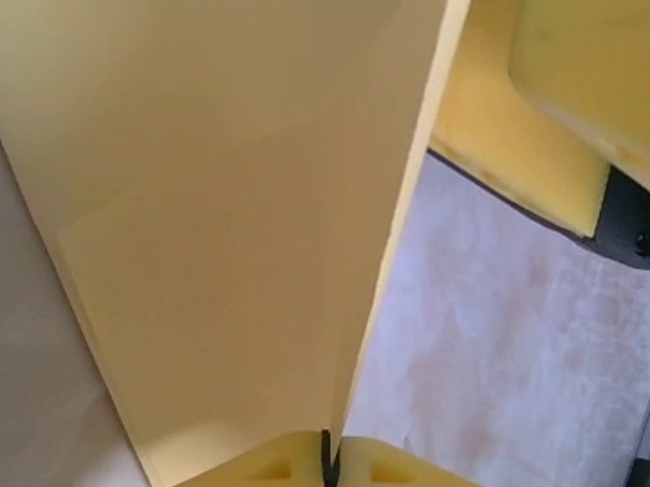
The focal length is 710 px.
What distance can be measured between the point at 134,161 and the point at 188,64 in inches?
0.53

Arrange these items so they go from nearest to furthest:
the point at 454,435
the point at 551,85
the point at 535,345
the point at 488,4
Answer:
the point at 551,85, the point at 488,4, the point at 454,435, the point at 535,345

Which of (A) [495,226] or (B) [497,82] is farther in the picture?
(A) [495,226]

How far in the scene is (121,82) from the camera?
7.6cm

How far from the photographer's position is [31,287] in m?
0.088

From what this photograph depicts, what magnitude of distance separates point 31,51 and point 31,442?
0.048m

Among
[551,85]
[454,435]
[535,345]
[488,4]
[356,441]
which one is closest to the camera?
[551,85]

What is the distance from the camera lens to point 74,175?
0.269ft

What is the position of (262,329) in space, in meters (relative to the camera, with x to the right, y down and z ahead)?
(-0.007, 0.010, 0.086)

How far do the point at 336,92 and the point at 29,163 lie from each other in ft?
0.127

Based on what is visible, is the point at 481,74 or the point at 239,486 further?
the point at 481,74

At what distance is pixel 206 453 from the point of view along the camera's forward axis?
101mm

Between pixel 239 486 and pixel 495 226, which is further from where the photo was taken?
pixel 495 226

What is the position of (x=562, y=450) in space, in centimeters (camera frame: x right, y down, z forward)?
(9.5, 8.3, 28.7)

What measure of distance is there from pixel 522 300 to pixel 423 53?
18.5 centimetres

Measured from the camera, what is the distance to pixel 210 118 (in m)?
0.075

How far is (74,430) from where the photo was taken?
0.311ft

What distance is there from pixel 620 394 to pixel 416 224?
0.256 metres

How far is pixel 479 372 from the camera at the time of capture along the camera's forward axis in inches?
8.30

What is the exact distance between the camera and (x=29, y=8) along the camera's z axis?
74 millimetres

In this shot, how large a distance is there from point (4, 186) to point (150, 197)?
0.062 ft

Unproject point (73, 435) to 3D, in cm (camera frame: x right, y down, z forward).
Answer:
(-3.3, 2.5, 9.5)

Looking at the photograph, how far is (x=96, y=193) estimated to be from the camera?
0.270 ft
